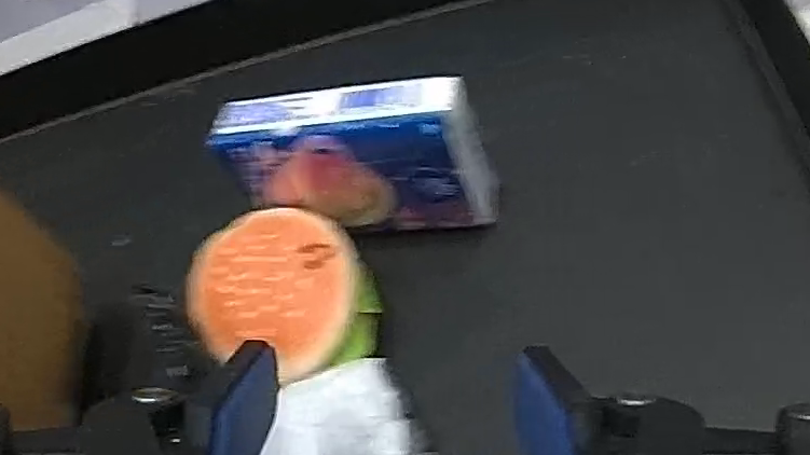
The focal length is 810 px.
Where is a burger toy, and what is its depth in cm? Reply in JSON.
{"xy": [277, 293], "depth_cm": 20.5}
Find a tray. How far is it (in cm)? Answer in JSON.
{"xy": [655, 126], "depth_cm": 24.2}
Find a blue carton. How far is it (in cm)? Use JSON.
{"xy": [364, 159], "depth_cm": 21.6}
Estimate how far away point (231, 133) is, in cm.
22.2
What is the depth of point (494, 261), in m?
0.227
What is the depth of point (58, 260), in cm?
22.4
